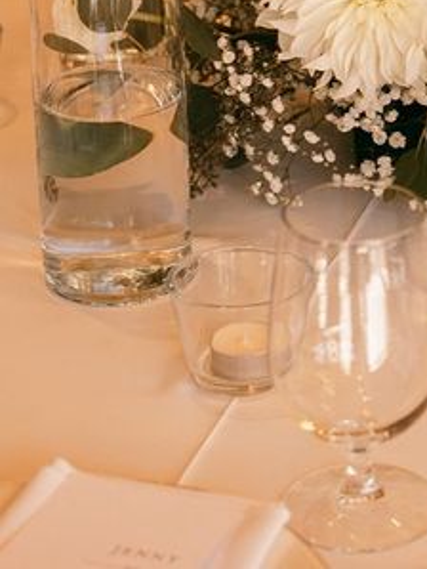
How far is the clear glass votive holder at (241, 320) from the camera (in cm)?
146.4
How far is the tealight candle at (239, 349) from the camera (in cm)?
145.1
